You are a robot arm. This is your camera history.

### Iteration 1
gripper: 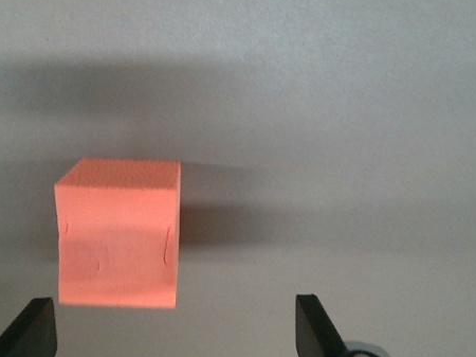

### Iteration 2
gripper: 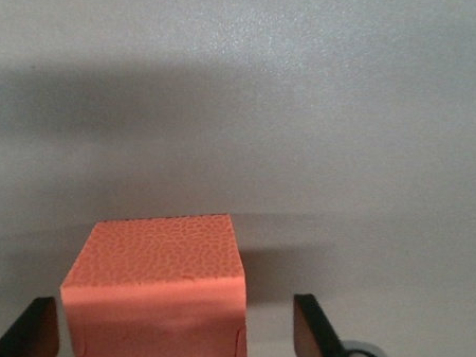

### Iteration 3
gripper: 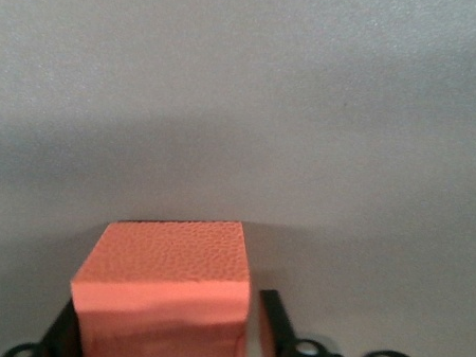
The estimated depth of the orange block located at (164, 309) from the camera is 0.130 metres.
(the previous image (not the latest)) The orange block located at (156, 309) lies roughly 0.037 metres from the fingertips.
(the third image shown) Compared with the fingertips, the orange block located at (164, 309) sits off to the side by 0.002 metres left.
